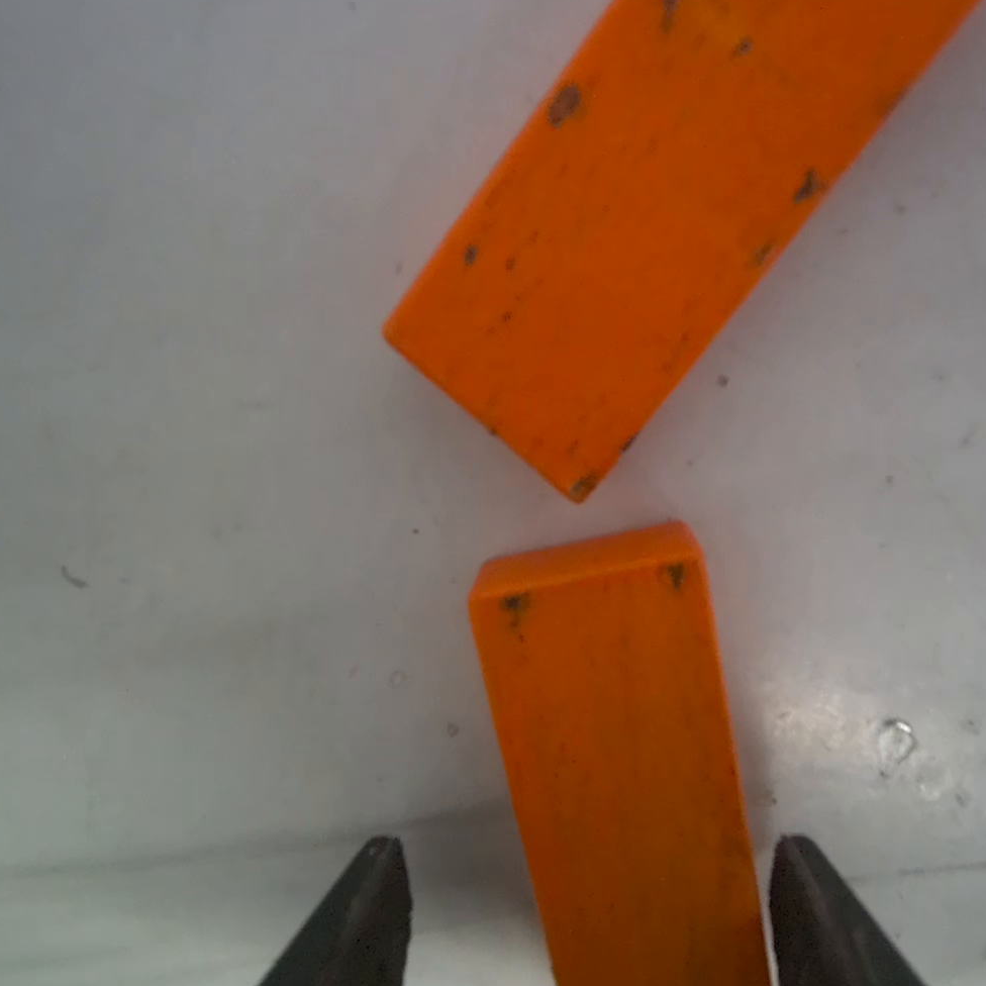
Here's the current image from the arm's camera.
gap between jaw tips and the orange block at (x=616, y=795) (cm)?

2.0 cm

